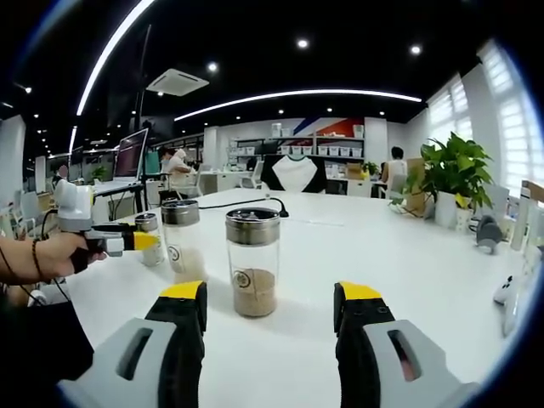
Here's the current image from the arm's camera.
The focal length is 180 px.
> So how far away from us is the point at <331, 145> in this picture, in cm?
465.7 centimeters
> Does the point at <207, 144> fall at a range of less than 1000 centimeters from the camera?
yep
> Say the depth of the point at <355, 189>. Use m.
2.531 meters
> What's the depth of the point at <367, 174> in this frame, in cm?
253.7 centimeters
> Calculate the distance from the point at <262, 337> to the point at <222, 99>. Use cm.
499.4 centimeters
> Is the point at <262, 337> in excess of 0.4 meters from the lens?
nope
